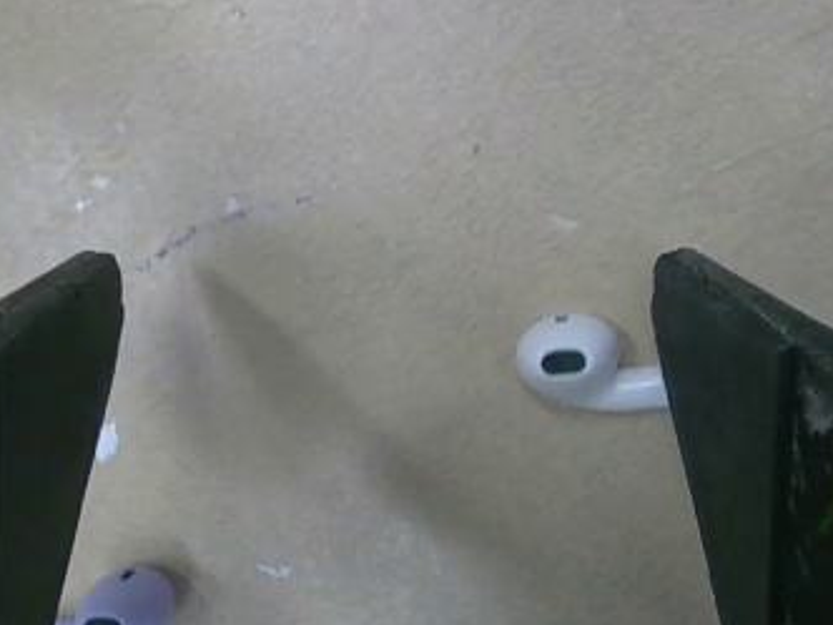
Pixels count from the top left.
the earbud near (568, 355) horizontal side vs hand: right
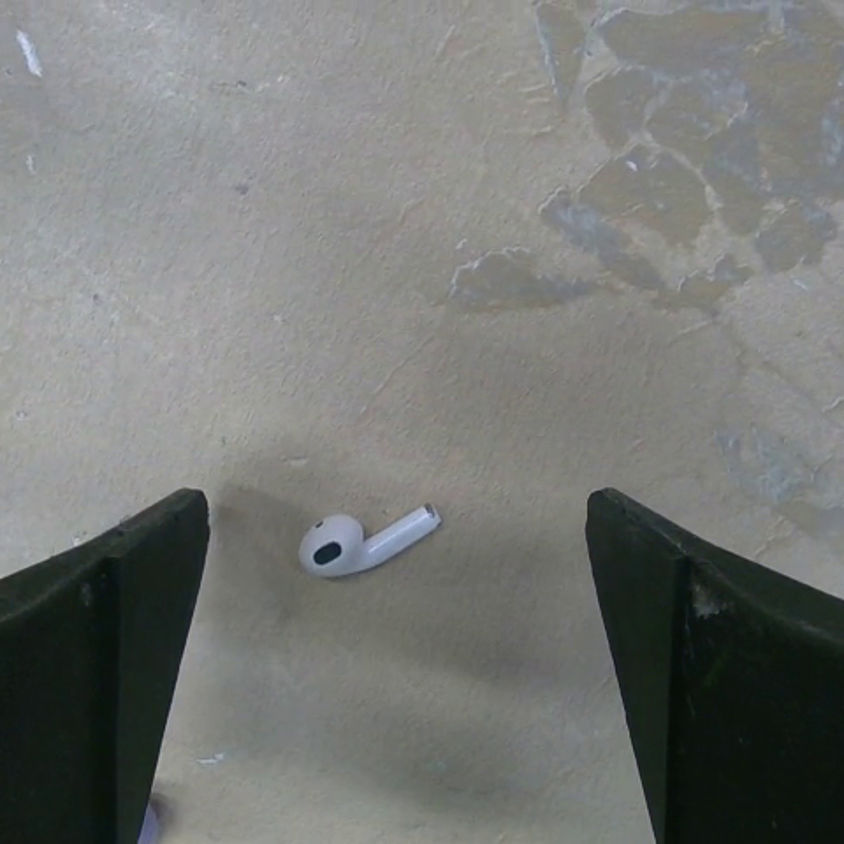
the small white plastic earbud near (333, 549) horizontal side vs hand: left
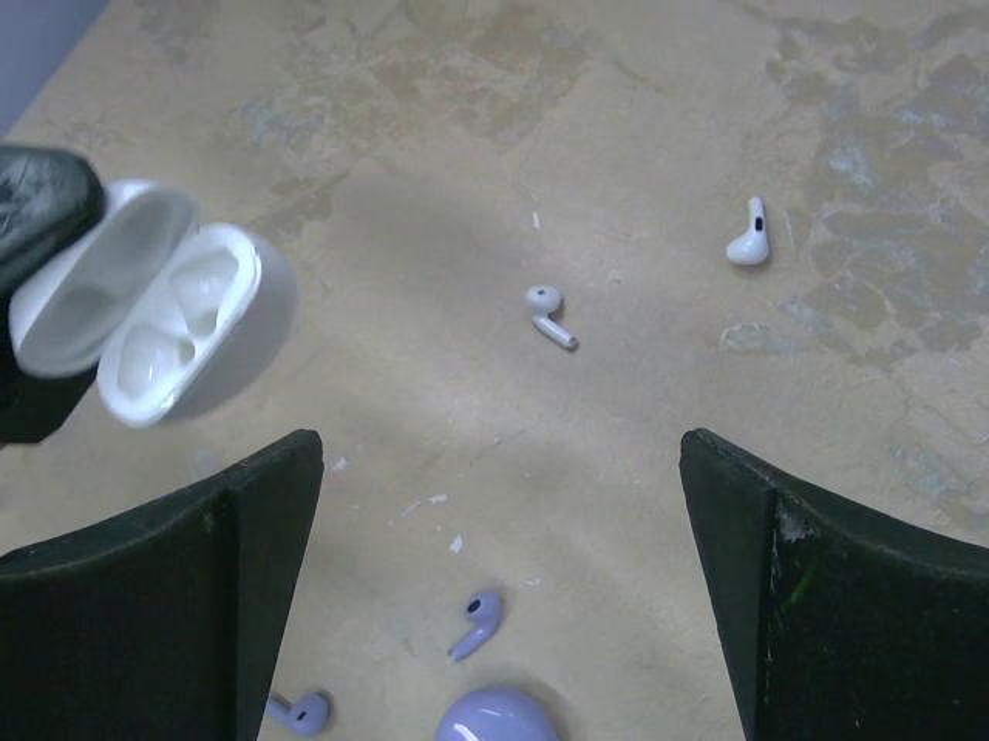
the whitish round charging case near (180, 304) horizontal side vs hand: left
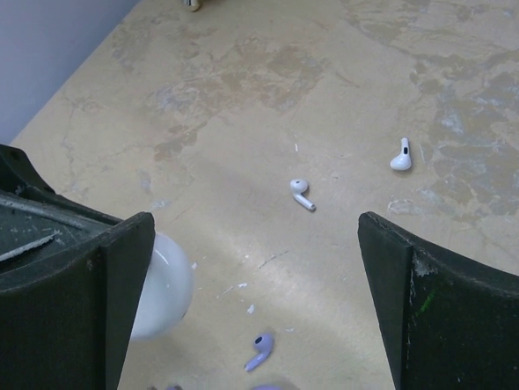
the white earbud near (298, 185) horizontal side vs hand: right
